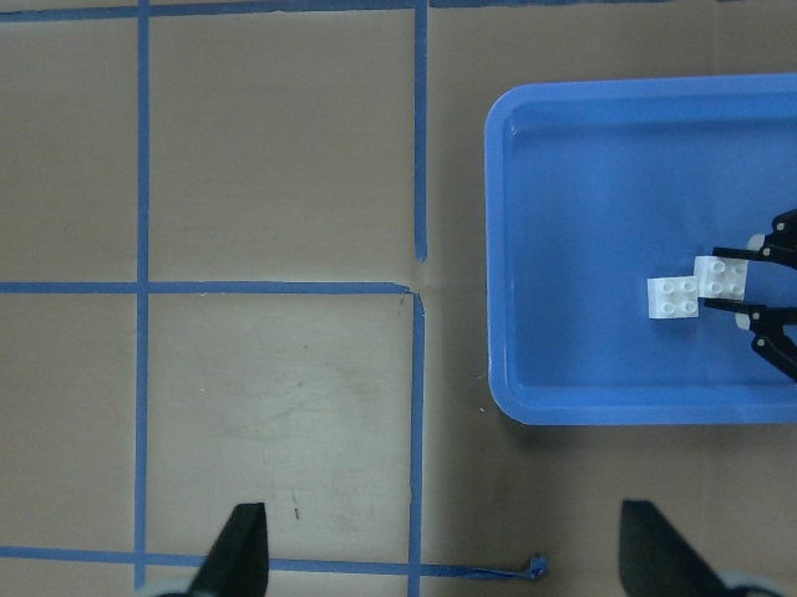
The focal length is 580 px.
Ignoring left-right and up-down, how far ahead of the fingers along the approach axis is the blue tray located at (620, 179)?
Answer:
0.333 meters
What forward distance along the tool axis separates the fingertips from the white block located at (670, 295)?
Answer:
0.303 meters
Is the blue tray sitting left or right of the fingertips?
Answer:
right
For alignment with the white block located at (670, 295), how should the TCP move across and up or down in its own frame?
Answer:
right by 0.198 meters and up by 0.028 meters
